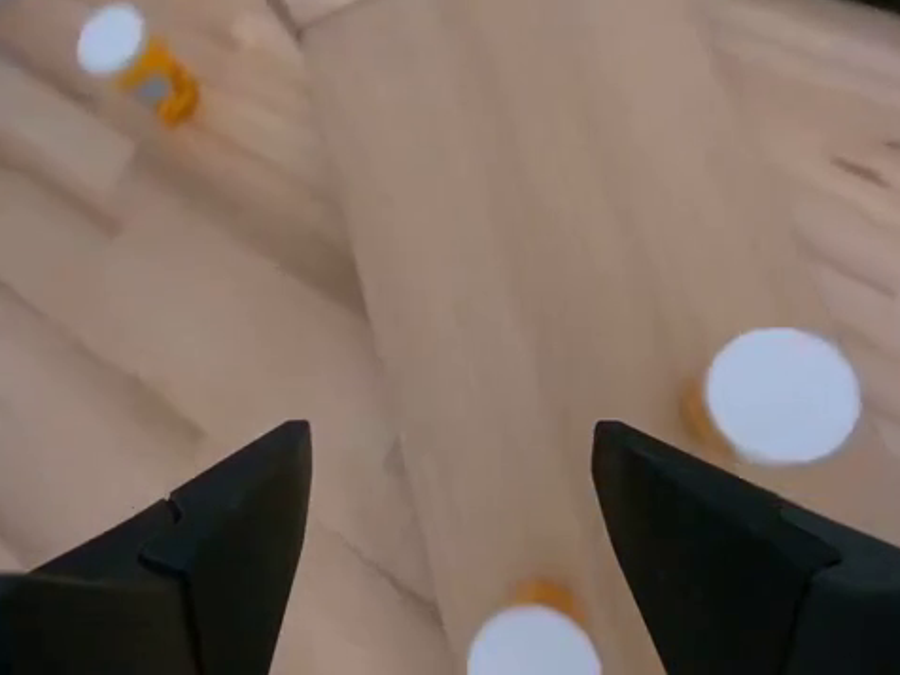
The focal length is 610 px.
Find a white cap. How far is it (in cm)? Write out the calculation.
Pixel: (781, 388)
Opposite edges: (783, 329), (783, 464)
Span in the image = 464 − 329 = 135 px
Physical span ≈ 4.4 cm
Distance = focal length × physical span ÷ span in the image = 610 × 4.4 ÷ 135 = 19.9 cm
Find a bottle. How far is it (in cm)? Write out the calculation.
Pixel: (127, 57)
Opposite edges: (119, 88), (166, 41)
Span in the image = √((166 − 119)² + (88 − 41)²) = 66 px
Physical span ≈ 4.1 cm
Distance = focal length × physical span ÷ span in the image = 610 × 4.1 ÷ 66 = 37.9 cm
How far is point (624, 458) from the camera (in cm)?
9.3
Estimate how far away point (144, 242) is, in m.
0.412
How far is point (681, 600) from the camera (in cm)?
8.0
